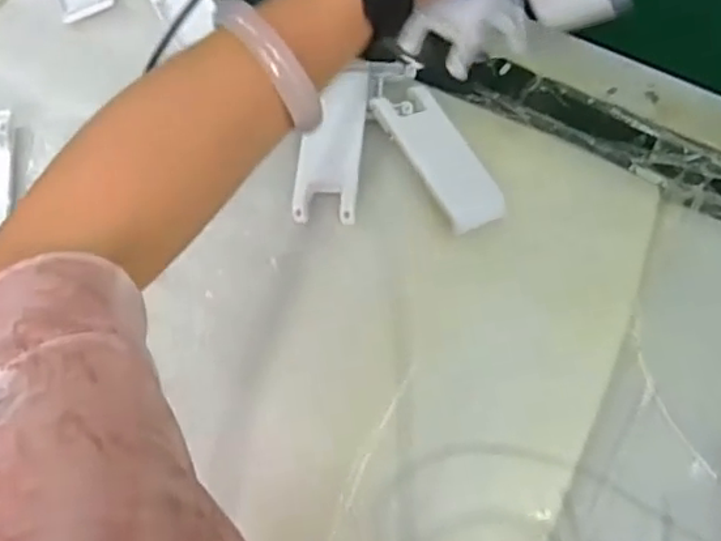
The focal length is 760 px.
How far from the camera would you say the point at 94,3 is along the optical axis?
52.7 centimetres

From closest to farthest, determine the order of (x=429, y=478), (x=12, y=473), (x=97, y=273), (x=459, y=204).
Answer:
1. (x=12, y=473)
2. (x=97, y=273)
3. (x=429, y=478)
4. (x=459, y=204)

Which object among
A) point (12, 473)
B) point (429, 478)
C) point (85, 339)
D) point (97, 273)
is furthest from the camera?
point (429, 478)

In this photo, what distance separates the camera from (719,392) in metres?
0.43

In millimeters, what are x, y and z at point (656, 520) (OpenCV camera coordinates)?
(145, 120, 405)

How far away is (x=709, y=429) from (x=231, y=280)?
272 mm

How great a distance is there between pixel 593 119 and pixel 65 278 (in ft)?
1.16

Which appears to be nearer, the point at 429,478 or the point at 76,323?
the point at 76,323

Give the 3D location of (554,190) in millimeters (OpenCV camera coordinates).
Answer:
(116, -51, 461)

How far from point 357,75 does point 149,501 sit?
321mm

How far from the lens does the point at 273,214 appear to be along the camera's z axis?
467 mm

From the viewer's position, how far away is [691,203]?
1.526ft

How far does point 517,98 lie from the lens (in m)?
0.50

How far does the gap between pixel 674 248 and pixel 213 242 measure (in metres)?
0.27

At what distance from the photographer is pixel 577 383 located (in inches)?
17.15

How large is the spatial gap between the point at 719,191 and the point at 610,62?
108 mm

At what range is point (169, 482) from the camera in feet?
0.81

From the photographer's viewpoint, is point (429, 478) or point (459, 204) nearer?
point (429, 478)

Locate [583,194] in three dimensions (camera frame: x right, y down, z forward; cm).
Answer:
(13.3, -4.8, 46.1)

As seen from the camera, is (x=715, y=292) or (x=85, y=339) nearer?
(x=85, y=339)

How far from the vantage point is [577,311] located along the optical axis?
443 millimetres

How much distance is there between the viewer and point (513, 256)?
17.95 inches

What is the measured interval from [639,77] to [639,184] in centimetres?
8.6
